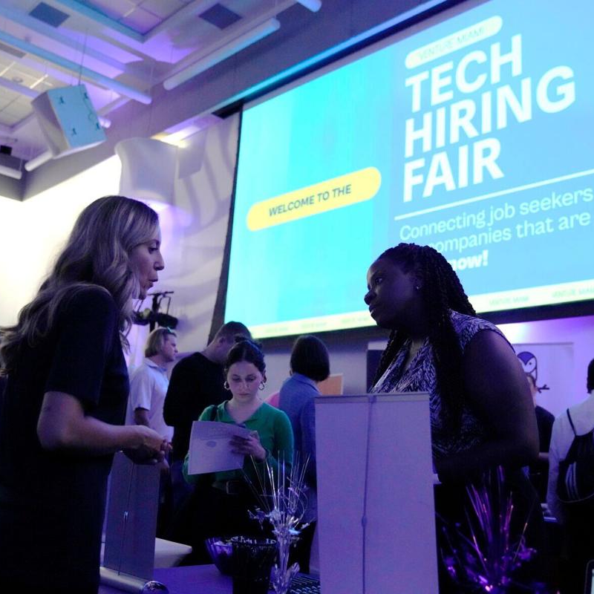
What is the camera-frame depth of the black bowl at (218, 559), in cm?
127.4
